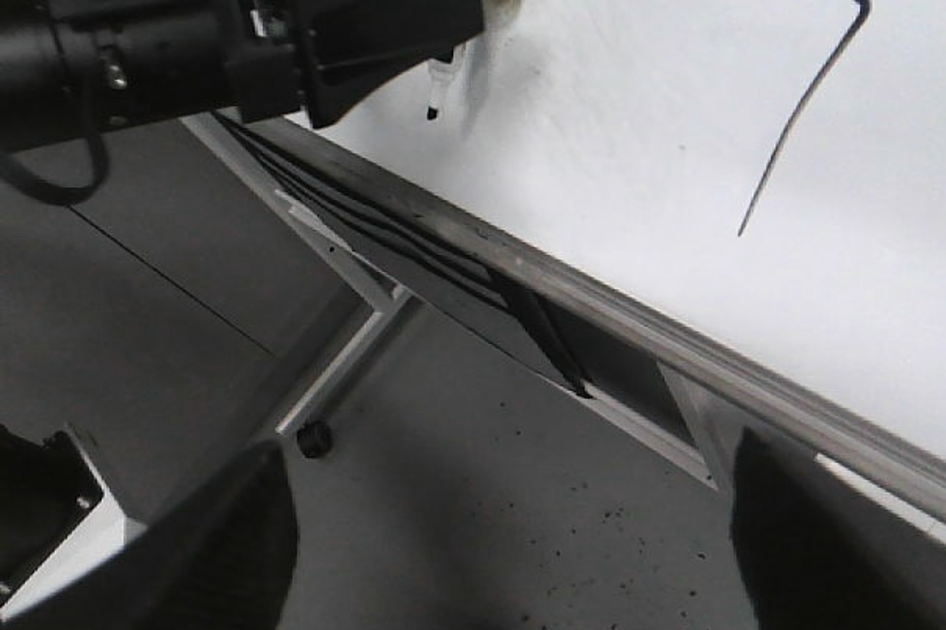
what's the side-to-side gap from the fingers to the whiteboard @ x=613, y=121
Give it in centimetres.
The left-right offset of the whiteboard @ x=613, y=121 with respect to the end effector is 4.4 centimetres right.
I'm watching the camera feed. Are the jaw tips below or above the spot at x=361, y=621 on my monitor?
The jaw tips appear above the spot at x=361, y=621 in the 2D image.
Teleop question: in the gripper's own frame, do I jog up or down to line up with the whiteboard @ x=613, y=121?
In the gripper's frame, pointing straight at the whiteboard @ x=613, y=121 requires the gripper to move up.
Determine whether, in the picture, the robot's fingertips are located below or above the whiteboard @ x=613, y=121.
The robot's fingertips appear below the whiteboard @ x=613, y=121 in the picture.
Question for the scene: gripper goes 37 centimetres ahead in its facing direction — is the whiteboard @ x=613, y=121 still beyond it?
no
